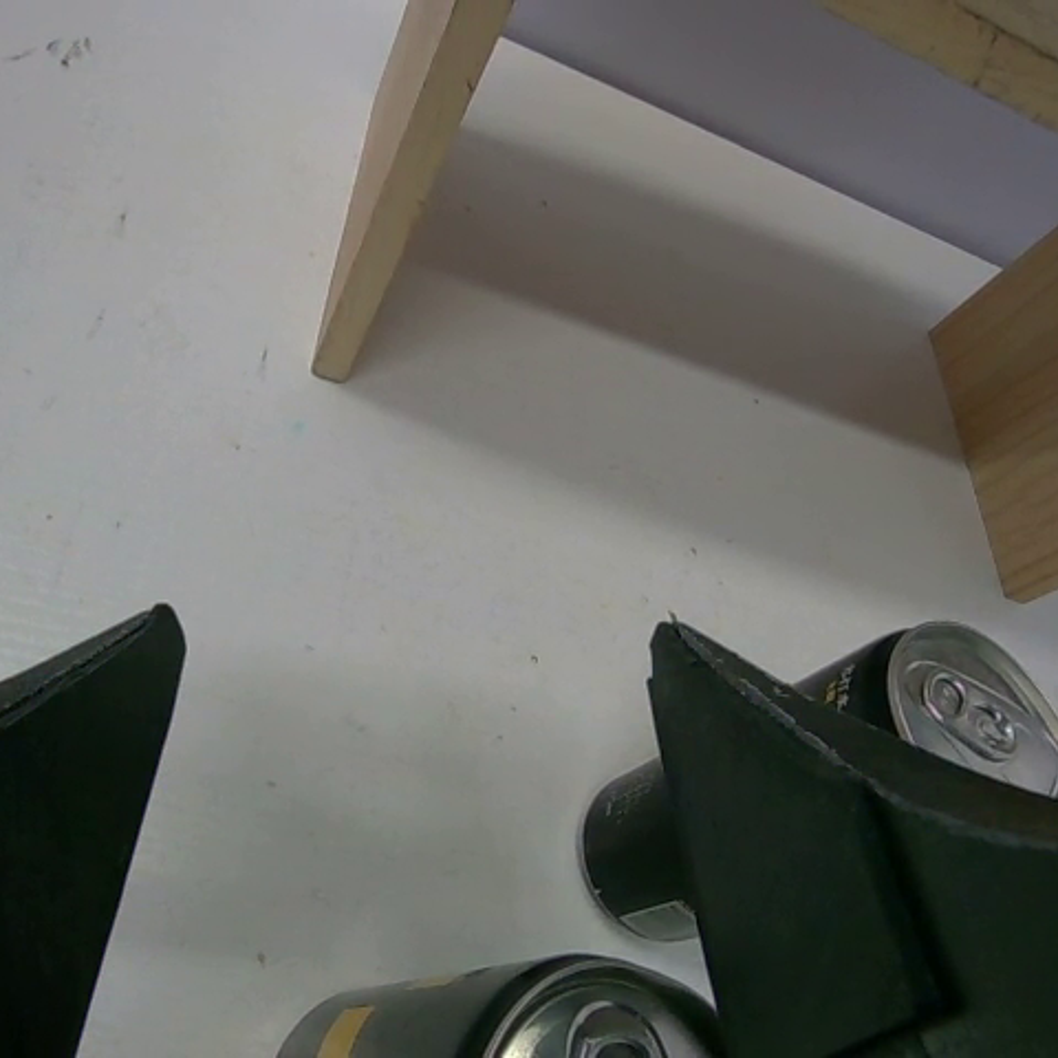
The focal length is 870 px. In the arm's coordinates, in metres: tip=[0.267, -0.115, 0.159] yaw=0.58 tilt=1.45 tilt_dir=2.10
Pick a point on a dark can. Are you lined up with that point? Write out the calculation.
Dark can: at (569, 1003)
Spot straight below the gripper: (239, 825)
Offset right in the image ≈ 0.032 m
Offset up in the image ≈ -0.055 m
Image right, in the arm's axes = (cos(yaw), sin(yaw)) = (cos(0.58), sin(0.58)) = (0.836, 0.548)
Image up, in the arm's axes = (-sin(yaw), cos(yaw)) = (-0.548, 0.836)
Move = offset right * image right + offset up * image up = 0.032 * (0.836, 0.548) + (-0.055) * (-0.548, 0.836) = (0.057, -0.028) m
New position = tip + move = (0.267, -0.115) + (0.057, -0.028) = (0.324, -0.143) m
Length of the move = sqrt(0.057^2 + (-0.028)^2) = 0.064 m
Lined up (within 0.02 m)? 0.064 >= 0.02, so no
